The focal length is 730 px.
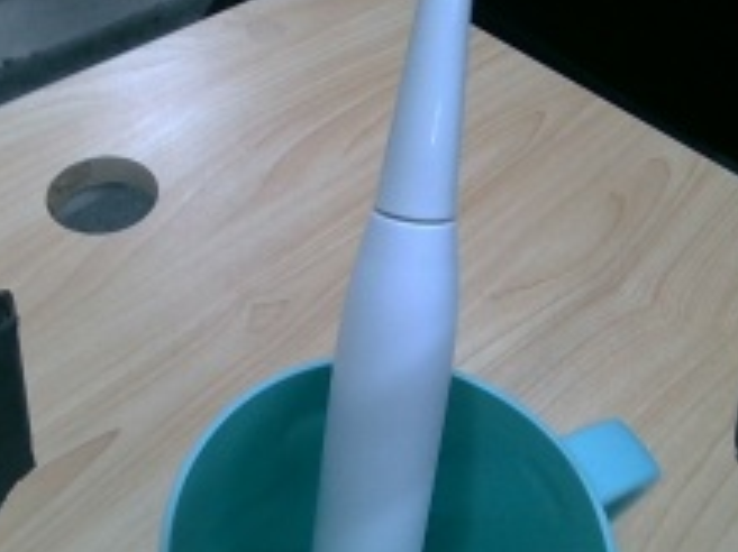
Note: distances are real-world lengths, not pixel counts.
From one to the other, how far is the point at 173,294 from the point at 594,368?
171mm

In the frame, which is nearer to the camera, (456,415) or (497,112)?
(456,415)

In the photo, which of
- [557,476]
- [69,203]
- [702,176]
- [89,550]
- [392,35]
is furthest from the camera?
[392,35]

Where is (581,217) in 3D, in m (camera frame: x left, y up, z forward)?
(-0.099, 0.028, 0.353)

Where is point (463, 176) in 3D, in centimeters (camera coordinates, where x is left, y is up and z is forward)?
(-4.5, 4.8, 36.1)

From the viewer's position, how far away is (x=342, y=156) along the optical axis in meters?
0.359

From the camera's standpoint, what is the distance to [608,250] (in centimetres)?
34.1

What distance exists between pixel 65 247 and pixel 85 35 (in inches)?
49.51

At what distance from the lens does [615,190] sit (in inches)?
14.52

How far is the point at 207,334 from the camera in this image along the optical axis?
0.282m

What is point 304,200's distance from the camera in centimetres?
33.7

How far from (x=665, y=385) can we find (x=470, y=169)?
134 mm

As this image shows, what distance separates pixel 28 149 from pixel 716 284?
32.0cm

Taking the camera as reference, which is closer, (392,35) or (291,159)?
(291,159)

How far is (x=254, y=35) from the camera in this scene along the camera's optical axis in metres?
0.416

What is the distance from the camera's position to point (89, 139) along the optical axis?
34.4 centimetres

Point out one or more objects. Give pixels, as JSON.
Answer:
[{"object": "toothbrush", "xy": [395, 375]}]

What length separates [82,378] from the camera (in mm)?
262
